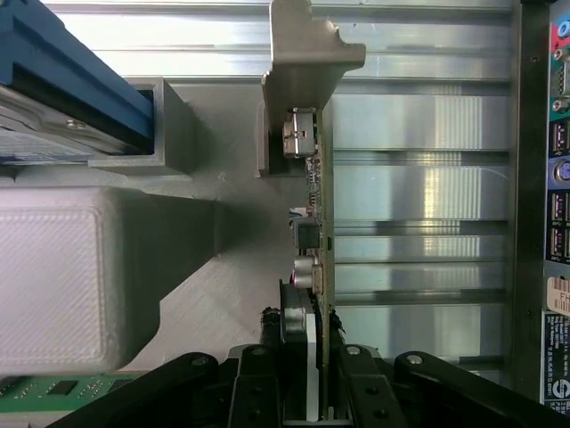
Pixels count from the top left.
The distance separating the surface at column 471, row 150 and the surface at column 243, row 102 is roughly 131mm.
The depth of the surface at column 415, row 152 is 198mm.
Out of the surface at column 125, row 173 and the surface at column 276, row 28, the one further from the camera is the surface at column 125, row 173.
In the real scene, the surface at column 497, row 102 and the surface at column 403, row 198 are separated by 76mm, point to point.
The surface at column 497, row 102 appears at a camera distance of 197mm.
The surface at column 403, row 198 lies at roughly 199mm from the camera.
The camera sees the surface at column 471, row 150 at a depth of 198mm.
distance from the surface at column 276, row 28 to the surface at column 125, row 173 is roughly 137mm
